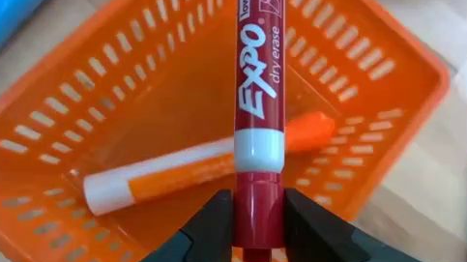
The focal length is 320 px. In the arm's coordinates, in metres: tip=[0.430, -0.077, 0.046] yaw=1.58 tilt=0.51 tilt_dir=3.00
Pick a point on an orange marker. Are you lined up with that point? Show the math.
Orange marker: at (206, 163)
Where the gripper would land: (262, 204)
Error right in the image ≈ -0.020 m
Error up in the image ≈ 0.017 m
Image right, in the arm's axes = (cos(yaw), sin(yaw)) = (cos(1.58), sin(1.58)) = (-0.009, 1.000)
Image up, in the arm's axes = (-sin(yaw), cos(yaw)) = (-1.000, -0.009)
Move = error right × image right + error up × image up = -0.020 × (-0.009, 1.000) + 0.017 × (-1.000, -0.009) = (-0.017, -0.020) m
Goal = tip + move = (0.430, -0.077) + (-0.017, -0.020) = (0.413, -0.097) m
Distance to move = √((-0.017)² + (-0.020)²) = 0.026 m
Lined up (within 0.02 m)? 0.026 ≥ 0.02, so no
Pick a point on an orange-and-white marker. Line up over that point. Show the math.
Orange-and-white marker: at (187, 168)
Where the gripper would land: (262, 204)
Error right in the image ≈ -0.029 m
Error up in the image ≈ 0.015 m
Image right, in the arm's axes = (cos(yaw), sin(yaw)) = (cos(1.58), sin(1.58)) = (-0.009, 1.000)
Image up, in the arm's axes = (-sin(yaw), cos(yaw)) = (-1.000, -0.009)
Move = error right × image right + error up × image up = -0.029 × (-0.009, 1.000) + 0.015 × (-1.000, -0.009) = (-0.015, -0.029) m
Goal = tip + move = (0.430, -0.077) + (-0.015, -0.029) = (0.415, -0.106) m
Distance to move = √((-0.015)² + (-0.029)²) = 0.033 m
Already lined up (within 0.02 m)? 0.033 ≥ 0.02, so no
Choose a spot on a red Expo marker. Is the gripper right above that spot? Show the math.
Red Expo marker: at (258, 125)
Where the gripper would land: (262, 204)
Error right in the image ≈ -0.003 m
Error up in the image ≈ 0.025 m
Image right, in the arm's axes = (cos(yaw), sin(yaw)) = (cos(1.58), sin(1.58)) = (-0.009, 1.000)
Image up, in the arm's axes = (-sin(yaw), cos(yaw)) = (-1.000, -0.009)
Move = error right × image right + error up × image up = -0.003 × (-0.009, 1.000) + 0.025 × (-1.000, -0.009) = (-0.025, -0.003) m
Goal = tip + move = (0.430, -0.077) + (-0.025, -0.003) = (0.405, -0.080) m
Distance to move = √((-0.025)² + (-0.003)²) = 0.025 m
Lined up (within 0.02 m)? 0.025 ≥ 0.02, so no
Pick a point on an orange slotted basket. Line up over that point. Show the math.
Orange slotted basket: at (71, 96)
Where the gripper would land: (262, 204)
Error right in the image ≈ -0.073 m
Error up in the image ≈ 0.041 m
Image right, in the arm's axes = (cos(yaw), sin(yaw)) = (cos(1.58), sin(1.58)) = (-0.009, 1.000)
Image up, in the arm's axes = (-sin(yaw), cos(yaw)) = (-1.000, -0.009)
Move = error right × image right + error up × image up = -0.073 × (-0.009, 1.000) + 0.041 × (-1.000, -0.009) = (-0.040, -0.073) m
Goal = tip + move = (0.430, -0.077) + (-0.040, -0.073) = (0.390, -0.150) m
Distance to move = √((-0.040)² + (-0.073)²) = 0.083 m
Already lined up (within 0.02 m)? 0.083 ≥ 0.02, so no
